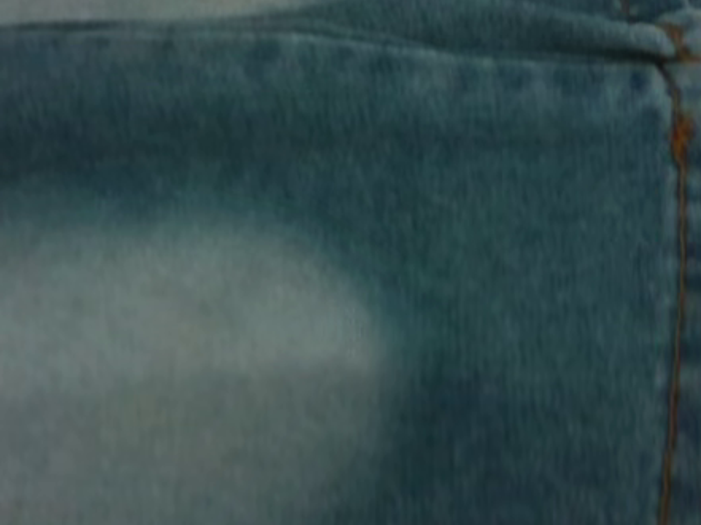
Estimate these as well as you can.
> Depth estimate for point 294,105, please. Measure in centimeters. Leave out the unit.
23.5
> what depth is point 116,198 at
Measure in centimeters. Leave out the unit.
25.8
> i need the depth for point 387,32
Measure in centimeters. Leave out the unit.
23.5
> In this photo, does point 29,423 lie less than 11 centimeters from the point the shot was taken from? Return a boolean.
false
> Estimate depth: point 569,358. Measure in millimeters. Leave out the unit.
219
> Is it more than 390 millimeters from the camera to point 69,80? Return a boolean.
false
